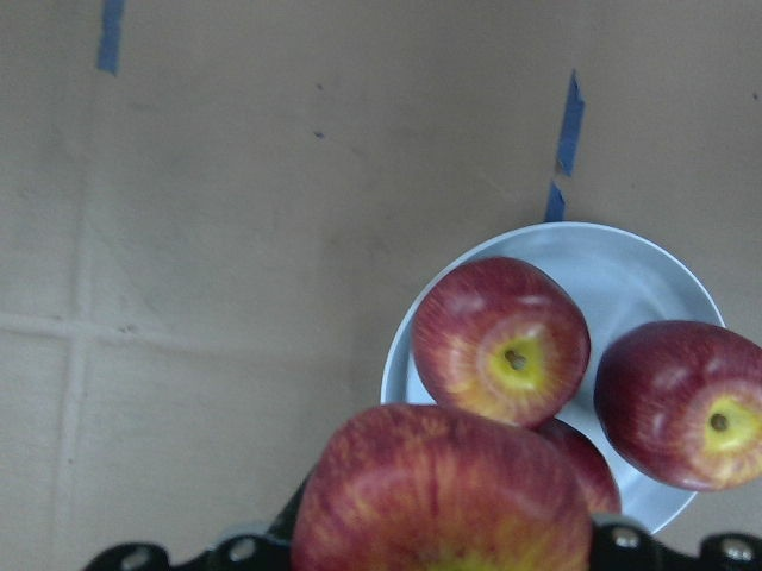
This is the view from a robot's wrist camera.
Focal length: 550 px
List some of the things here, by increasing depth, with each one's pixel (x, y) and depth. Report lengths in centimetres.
- blue tape strip: [105, 44], 26.6 cm
- blue tape strip: [570, 131], 28.0 cm
- blue tape strip: [556, 201], 28.4 cm
- white plate: [620, 281], 28.8 cm

